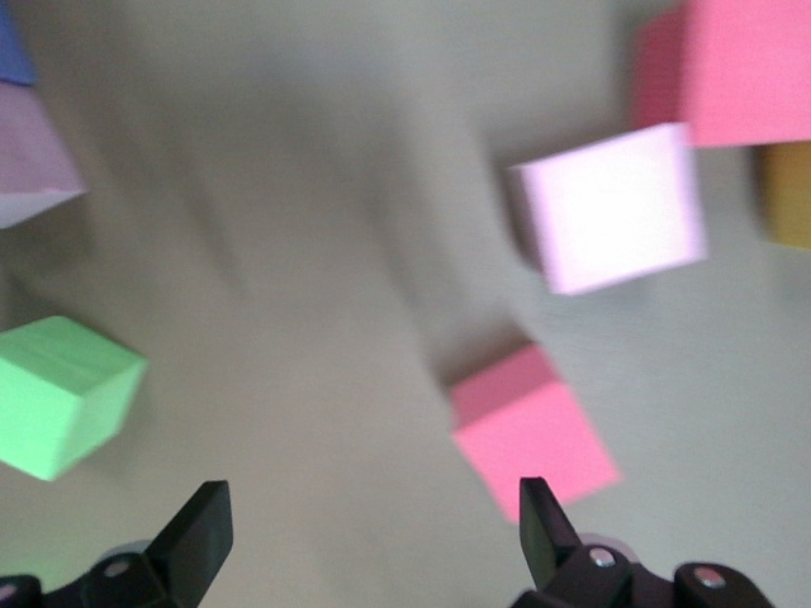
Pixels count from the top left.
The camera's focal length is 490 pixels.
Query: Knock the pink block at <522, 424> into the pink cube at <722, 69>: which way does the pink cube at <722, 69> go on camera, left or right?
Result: right
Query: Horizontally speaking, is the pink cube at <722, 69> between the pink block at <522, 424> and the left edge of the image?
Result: no
